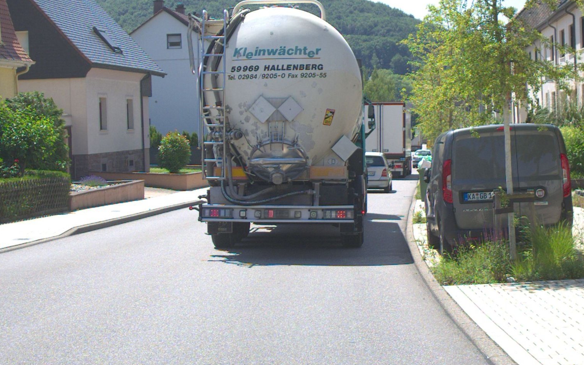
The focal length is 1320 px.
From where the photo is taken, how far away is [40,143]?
3253 cm

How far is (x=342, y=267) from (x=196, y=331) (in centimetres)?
691

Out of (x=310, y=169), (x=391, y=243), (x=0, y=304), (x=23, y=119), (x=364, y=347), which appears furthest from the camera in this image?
(x=23, y=119)

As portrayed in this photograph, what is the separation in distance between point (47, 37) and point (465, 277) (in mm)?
37296

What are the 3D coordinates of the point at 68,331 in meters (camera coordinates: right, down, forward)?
(-1.97, 1.30, 11.57)

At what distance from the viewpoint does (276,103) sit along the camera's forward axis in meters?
19.0

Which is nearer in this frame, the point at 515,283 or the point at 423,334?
the point at 423,334

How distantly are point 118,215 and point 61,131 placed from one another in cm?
332

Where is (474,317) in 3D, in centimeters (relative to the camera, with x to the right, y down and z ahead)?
(174, 128, 1262)

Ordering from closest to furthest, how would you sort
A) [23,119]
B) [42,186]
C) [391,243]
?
[391,243] → [42,186] → [23,119]

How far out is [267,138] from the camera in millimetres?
19060

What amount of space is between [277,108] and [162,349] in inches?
346

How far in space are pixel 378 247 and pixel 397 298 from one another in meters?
7.70

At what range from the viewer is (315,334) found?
11.5 meters

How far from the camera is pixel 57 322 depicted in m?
12.3

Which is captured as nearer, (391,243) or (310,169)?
(310,169)

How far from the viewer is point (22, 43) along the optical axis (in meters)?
41.8

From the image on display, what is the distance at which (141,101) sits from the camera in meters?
57.4

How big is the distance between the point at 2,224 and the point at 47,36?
23.9 m

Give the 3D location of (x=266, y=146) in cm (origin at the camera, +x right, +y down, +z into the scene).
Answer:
(-38, -53, 1913)

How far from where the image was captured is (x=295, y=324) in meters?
12.1

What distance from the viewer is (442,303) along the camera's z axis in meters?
14.1

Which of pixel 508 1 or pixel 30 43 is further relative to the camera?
pixel 30 43
